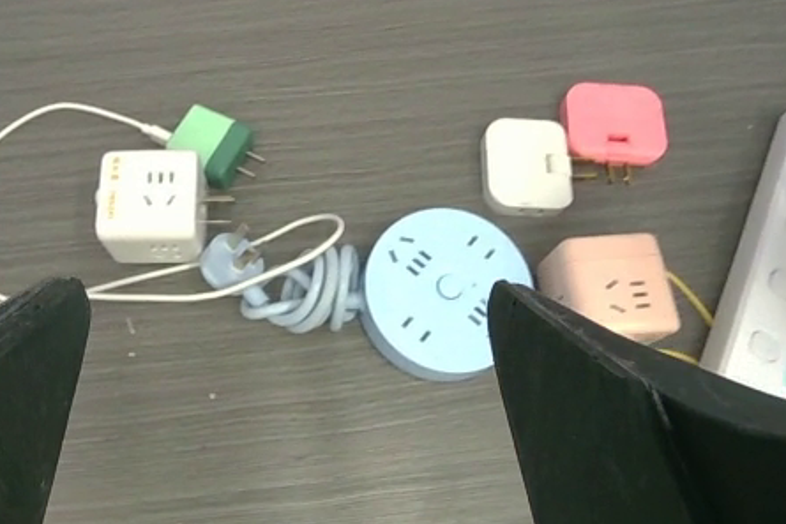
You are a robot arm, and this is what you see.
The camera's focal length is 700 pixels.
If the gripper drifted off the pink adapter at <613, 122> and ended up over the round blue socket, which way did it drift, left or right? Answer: left
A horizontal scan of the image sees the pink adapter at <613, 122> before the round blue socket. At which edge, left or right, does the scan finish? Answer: left
